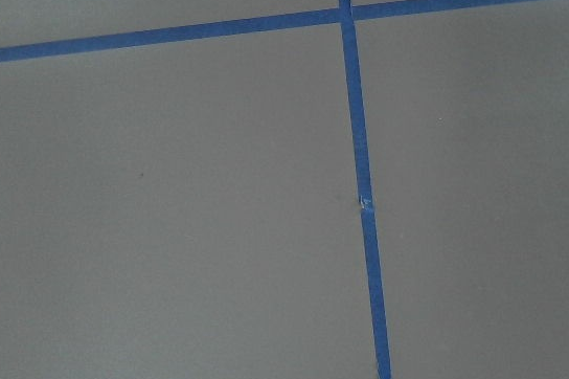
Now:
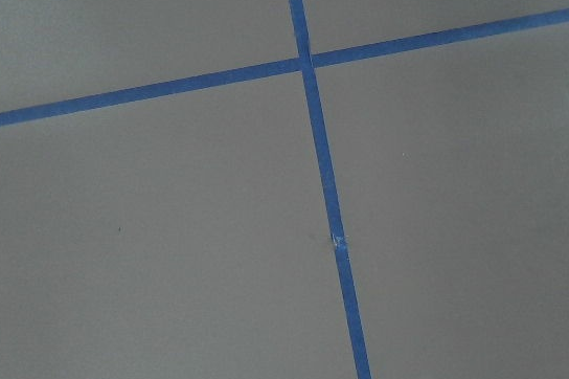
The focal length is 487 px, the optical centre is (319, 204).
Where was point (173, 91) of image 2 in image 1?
[204, 35]
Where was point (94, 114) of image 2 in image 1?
[121, 54]
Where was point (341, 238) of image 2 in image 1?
[369, 200]
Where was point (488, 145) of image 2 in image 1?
[530, 115]
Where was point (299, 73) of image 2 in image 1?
[338, 25]
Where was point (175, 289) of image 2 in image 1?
[195, 241]
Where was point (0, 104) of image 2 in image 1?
[24, 36]
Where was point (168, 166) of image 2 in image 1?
[196, 114]
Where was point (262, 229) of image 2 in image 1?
[288, 186]
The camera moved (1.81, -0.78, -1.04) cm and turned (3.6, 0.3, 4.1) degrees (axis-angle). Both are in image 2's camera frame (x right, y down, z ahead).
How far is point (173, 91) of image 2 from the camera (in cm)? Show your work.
Match in image 1: (204, 35)
Lens distortion: small
With the camera's turn undone = (204, 35) rotated by (-3.6, -0.3, -4.1) degrees = (193, 77)
Parallax in x = 193 - 173 = 20 px
Pixels from centre = 193 - 319 = -126 px
Depth = (focal length · move right - pixels from centre · move ahead) / parallax = (487 · 1.81 - (-126) · (-1.04)) / 20 = (881.47 - 131.04) / 20 = 750.43 / 20 = 37.5 cm
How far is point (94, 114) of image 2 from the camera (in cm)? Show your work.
Match in image 1: (121, 54)
Lens distortion: small
With the camera's turn undone = (121, 54) rotated by (-3.6, -0.3, -4.1) degrees = (112, 101)
Parallax in x = 112 - 94 = 18 px
Pixels from centre = 112 - 319 = -207 px
Depth = (focal length · move right - pixels from centre · move ahead) / parallax = (487 · 1.81 - (-207) · (-1.04)) / 18 = (881.47 - 215.28) / 18 = 666.19 / 18 = 37.0 cm
